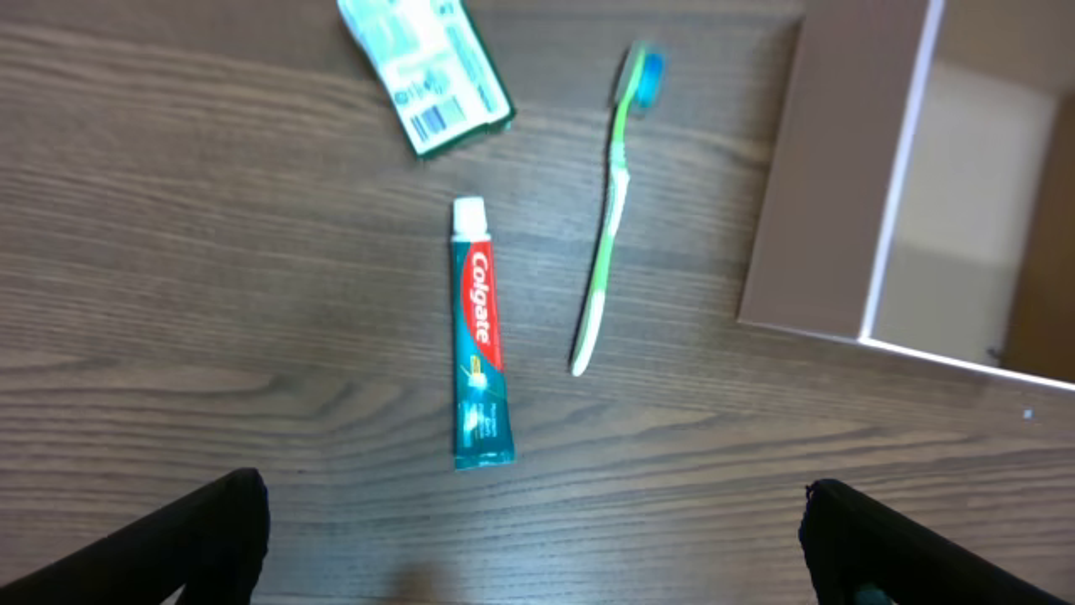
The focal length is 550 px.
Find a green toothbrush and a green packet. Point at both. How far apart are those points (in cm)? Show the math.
Green toothbrush: pixel (608, 212), depth ≈ 30.6 cm
Green packet: pixel (425, 68), depth ≈ 26.8 cm
Offset across the image ≈ 11.5 cm
Depth offset = 30.6 - 26.8 = 3.8 cm
Straight-line distance = sqrt(offset across the image^2 + depth offset^2) = sqrt(11.5^2 + 3.8^2) = 12.1 cm
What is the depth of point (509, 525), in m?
0.311
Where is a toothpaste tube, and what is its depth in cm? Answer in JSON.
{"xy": [476, 336], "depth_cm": 28.6}
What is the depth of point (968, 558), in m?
0.065
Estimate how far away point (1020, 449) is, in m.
0.356
